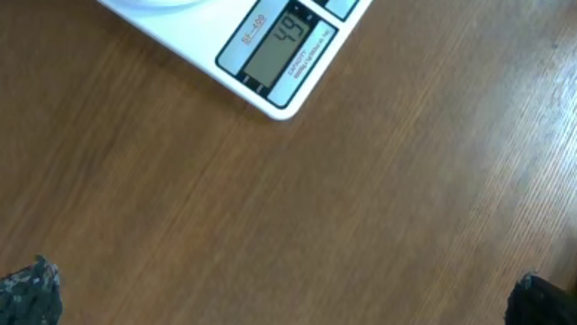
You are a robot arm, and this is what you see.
Q: distance from camera to pixel (343, 52) in cm?
A: About 33.2 centimetres.
Q: distance from camera to pixel (140, 37) in cm?
A: About 32.9 centimetres.
Q: distance from camera to pixel (200, 241) in cm?
A: About 31.7 centimetres.
Q: distance from camera to pixel (457, 42) in cm?
A: About 33.5 centimetres.
Q: distance from camera to pixel (534, 218) in cm?
A: About 32.5 centimetres.
Q: distance from camera to pixel (89, 110) in cm?
A: About 32.4 centimetres.
Q: I need the actual distance from pixel (200, 241) to pixel (534, 218), not the on-screen one. Give it in cm.
A: They're about 22.3 centimetres apart.
Q: Between pixel (343, 52) and pixel (140, 37), how far is it in cm?
A: Straight line: 14.2 centimetres.
